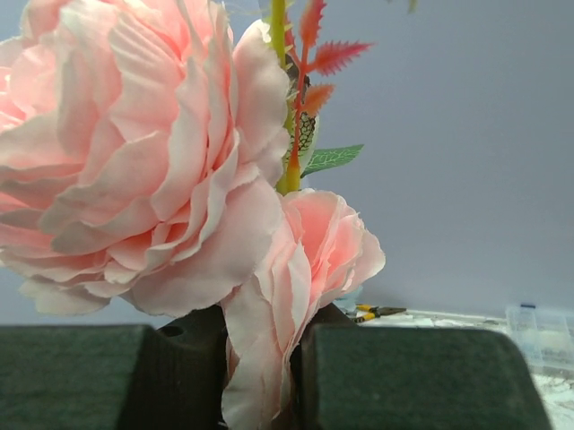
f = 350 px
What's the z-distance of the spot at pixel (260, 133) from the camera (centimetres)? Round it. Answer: 8 cm
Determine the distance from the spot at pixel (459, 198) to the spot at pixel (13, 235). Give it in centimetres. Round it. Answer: 72 cm
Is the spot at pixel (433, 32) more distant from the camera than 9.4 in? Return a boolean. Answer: True
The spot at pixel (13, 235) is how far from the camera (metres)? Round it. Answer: 0.08 m
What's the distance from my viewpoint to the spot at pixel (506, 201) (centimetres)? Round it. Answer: 65 cm
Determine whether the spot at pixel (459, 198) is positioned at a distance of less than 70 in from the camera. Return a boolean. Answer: True
